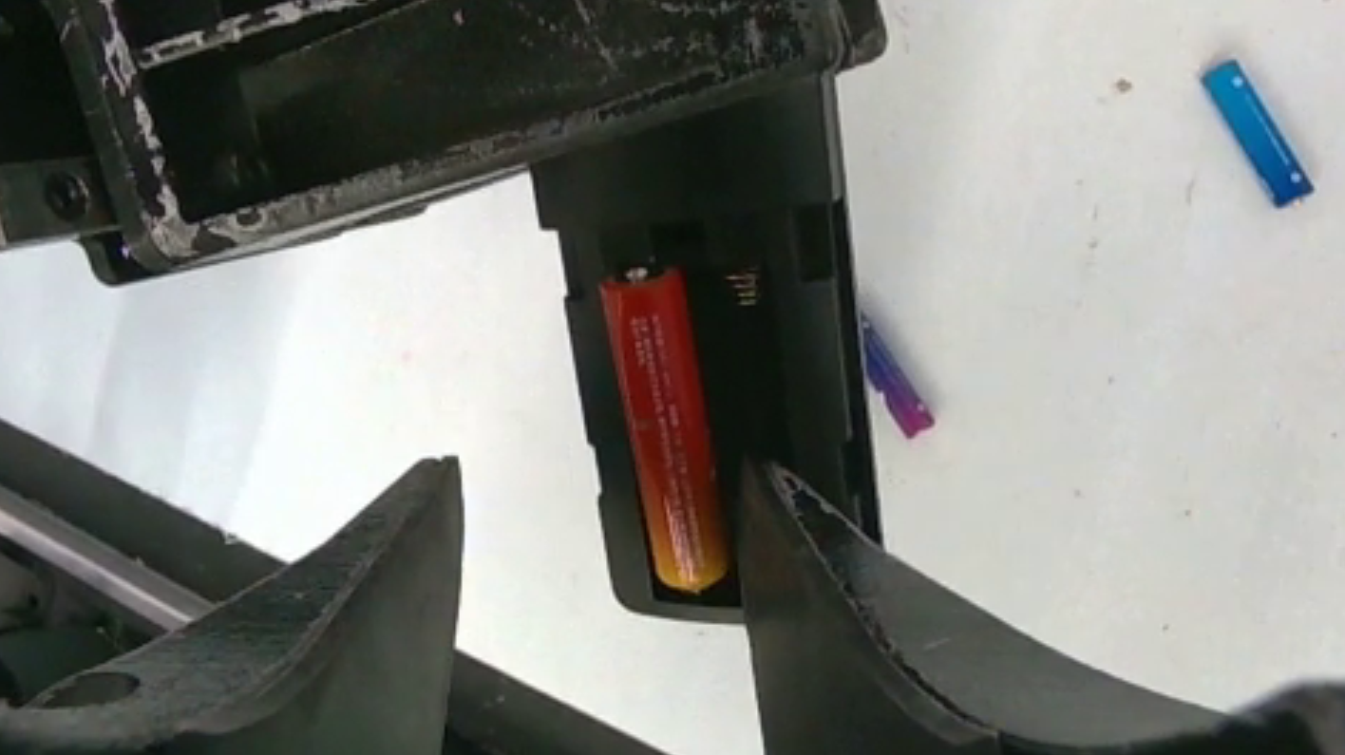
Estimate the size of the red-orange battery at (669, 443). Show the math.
True size ≈ 4.3 cm
Opposite edges: (640, 271), (695, 591)
Apparent size = √((695 − 640)² + (591 − 271)²) = 325 px
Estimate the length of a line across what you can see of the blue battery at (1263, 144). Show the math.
True size ≈ 4.3 cm
Opposite edges: (1216, 65), (1295, 197)
Apparent size = √((1295 − 1216)² + (197 − 65)²) = 154 px
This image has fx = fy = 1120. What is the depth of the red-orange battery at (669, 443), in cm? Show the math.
Depth = focal length × true size ÷ apparent size = 1120 × 4.3 ÷ 325 = 14.8 cm
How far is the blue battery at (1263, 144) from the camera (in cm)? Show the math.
Depth = focal length × true size ÷ apparent size = 1120 × 4.3 ÷ 154 = 31.3 cm
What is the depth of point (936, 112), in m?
0.350
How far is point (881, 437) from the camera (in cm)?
35.5
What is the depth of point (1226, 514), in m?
0.313
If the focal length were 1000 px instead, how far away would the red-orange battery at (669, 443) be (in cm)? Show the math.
Depth = focal length × true size ÷ apparent size = 1000 × 4.3 ÷ 325 = 13.2 cm
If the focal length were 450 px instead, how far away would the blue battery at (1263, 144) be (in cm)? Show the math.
Depth = focal length × true size ÷ apparent size = 450 × 4.3 ÷ 154 = 12.6 cm
